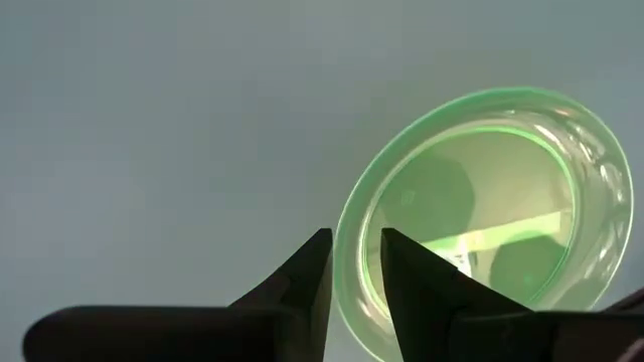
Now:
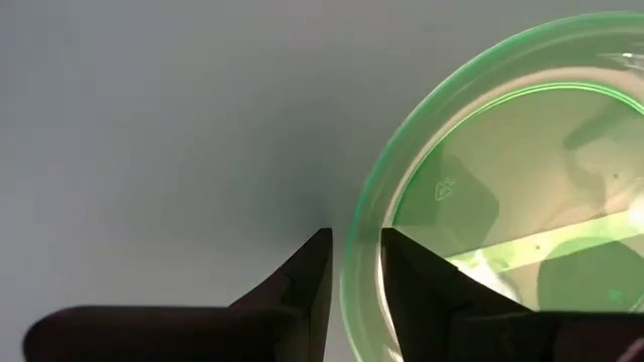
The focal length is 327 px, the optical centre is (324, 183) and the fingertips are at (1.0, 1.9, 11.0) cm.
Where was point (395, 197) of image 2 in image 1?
[371, 204]
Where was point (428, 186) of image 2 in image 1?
[395, 197]
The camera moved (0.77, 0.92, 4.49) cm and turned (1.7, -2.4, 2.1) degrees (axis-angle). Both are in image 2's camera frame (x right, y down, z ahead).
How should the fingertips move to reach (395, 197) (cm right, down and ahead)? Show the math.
Match in image 1: (371, 204)
Lens distortion: small
Corrected for the turn = (371, 204) rotated by (-1.7, 2.4, -2.1) degrees = (386, 212)
Disparity in y = 212 - 197 = 15 px
Pixels from centre = 212 - 183 = 29 px
Depth = (focal length * move down - pixels from centre * move ahead) / disparity = (327 * 0.92 - 29 * 4.49) / 15 = (300.84 - 130.21) / 15 = 170.63 / 15 = 11.4 cm
Right of the camera = (x - centre x) * depth / focal length = (395 - 324) * 11.4 / 327 = 2.5 cm
Down from the camera = (y - centre y) * depth / focal length = (197 - 183) * 11.4 / 327 = 0.5 cm
From the fingertips = (right, down, depth) - fingertips = (2.5, 0.5, 11.4) - (1.0, 1.9, 11.0) = (1.5, -1.4, 0.4) cm
Between the fingers? maybe
